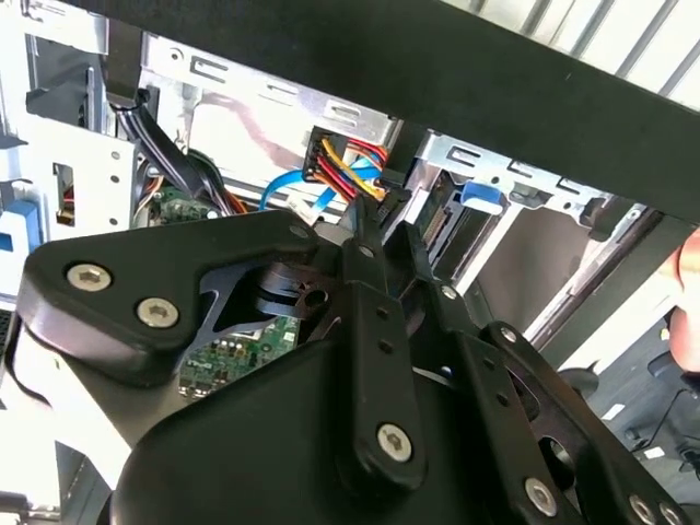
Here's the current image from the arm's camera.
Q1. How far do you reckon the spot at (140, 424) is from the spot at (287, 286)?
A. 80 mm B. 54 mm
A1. B

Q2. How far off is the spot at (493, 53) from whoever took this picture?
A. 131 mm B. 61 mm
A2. A

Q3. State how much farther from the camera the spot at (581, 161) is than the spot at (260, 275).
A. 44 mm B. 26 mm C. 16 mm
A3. A

